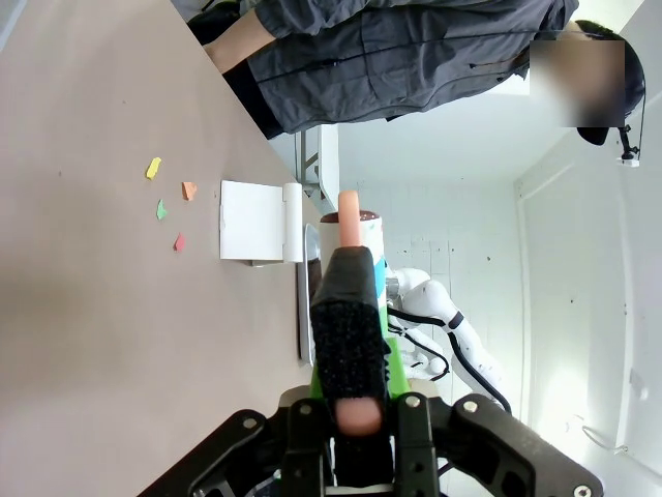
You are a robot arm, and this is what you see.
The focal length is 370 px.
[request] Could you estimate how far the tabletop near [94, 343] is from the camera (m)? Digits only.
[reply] 0.228
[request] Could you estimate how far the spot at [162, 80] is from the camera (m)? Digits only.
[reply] 0.309
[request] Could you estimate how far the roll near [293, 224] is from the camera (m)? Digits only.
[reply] 0.495
